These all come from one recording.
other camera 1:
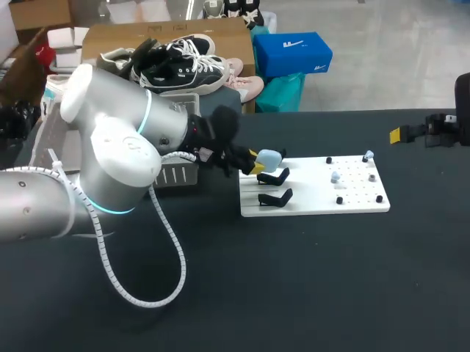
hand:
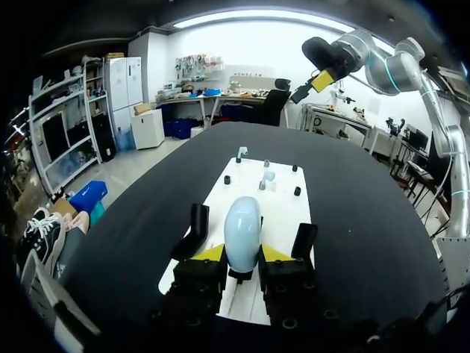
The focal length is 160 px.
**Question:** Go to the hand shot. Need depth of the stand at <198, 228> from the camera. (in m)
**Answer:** 0.16m

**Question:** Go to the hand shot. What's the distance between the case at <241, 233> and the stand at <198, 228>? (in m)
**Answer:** 0.09m

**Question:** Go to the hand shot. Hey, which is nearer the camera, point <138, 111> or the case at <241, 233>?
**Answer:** The case at <241, 233>

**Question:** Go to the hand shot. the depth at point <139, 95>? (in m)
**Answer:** 2.58m

